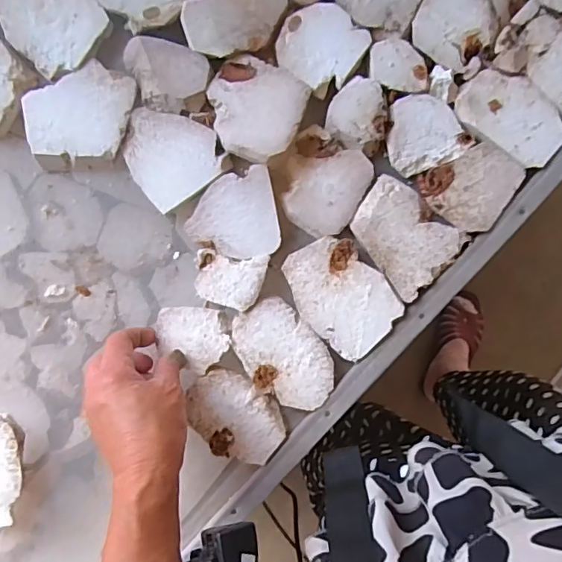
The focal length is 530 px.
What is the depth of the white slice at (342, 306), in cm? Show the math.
Endpoints: (294, 252), (377, 344)
True size ~ 10.2 cm
Apparent size = sqrt((377 - 294)**2 + (344 - 252)**2) = 124 px
Depth = focal length * true size / apparent size = 530 * 10.2 / 124 = 43.6 cm
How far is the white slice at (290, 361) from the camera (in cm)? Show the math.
Endpoints: (239, 313), (321, 405)
True size ~ 10.2 cm
Apparent size = sqrt((321 - 239)**2 + (405 - 313)**2) = 123 px
Depth = focal length * true size / apparent size = 530 * 10.2 / 123 = 44.0 cm
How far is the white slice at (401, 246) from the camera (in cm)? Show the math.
Endpoints: (361, 203), (440, 273)
True size ~ 8.6 cm
Apparent size = sqrt((440 - 361)**2 + (273 - 203)**2) = 106 px
Depth = focal length * true size / apparent size = 530 * 8.6 / 106 = 43.0 cm
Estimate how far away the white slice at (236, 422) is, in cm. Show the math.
Endpoints: (192, 384), (274, 452)
True size ~ 8.9 cm
Apparent size = sqrt((274 - 192)**2 + (452 - 384)**2) = 107 px
Depth = focal length * true size / apparent size = 530 * 8.9 / 107 = 44.1 cm
